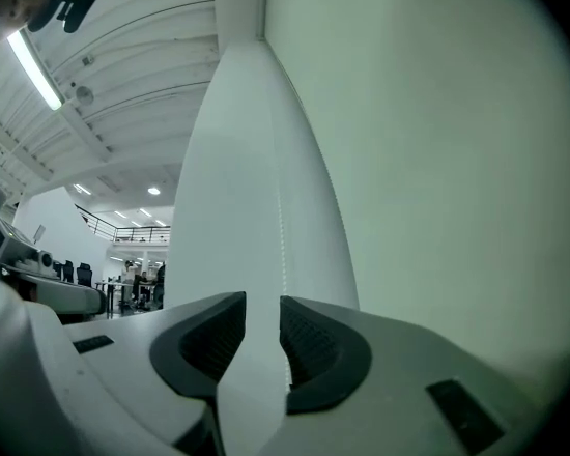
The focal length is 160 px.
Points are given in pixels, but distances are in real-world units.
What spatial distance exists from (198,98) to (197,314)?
172.0 centimetres

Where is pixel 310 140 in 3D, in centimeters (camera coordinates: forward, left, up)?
(26.2, -4.9, 15.9)

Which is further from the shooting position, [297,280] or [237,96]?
[237,96]

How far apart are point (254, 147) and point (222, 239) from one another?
0.530 feet

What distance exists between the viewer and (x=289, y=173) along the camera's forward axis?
0.228m

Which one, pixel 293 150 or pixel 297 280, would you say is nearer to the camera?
pixel 297 280

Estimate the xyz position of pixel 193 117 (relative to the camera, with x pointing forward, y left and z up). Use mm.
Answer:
(1191, 900, 1116)

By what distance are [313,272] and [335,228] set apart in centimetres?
6.6

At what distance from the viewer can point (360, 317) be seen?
0.074 metres

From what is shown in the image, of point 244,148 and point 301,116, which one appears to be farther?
point 301,116

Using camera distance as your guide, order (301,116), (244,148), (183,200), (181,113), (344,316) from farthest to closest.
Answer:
(181,113)
(301,116)
(244,148)
(183,200)
(344,316)

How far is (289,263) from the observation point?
185 millimetres

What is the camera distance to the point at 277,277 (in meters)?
0.178

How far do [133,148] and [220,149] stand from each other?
6.987 feet

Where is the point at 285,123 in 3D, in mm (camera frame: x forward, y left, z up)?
(269, -5, 203)

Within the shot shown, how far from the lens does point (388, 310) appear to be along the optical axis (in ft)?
0.543

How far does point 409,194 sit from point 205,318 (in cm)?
22.1

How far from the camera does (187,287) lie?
0.514 ft

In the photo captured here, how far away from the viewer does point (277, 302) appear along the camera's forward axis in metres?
0.169

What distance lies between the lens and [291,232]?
0.198 metres

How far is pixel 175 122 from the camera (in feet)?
3.858

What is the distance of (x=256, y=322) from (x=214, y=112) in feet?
1.256

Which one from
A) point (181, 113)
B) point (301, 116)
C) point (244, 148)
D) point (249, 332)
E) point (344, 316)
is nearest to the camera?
point (344, 316)
